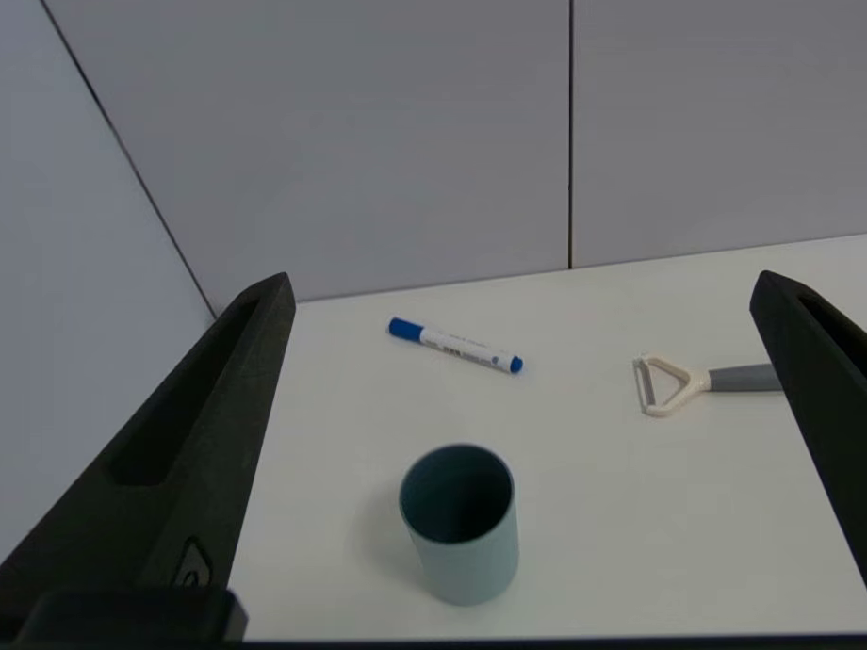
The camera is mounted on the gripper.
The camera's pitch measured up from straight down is 47°.
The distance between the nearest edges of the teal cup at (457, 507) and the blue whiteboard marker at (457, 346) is 150mm.
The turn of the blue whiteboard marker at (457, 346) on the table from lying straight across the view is 31°.
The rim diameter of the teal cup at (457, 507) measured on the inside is 67mm.
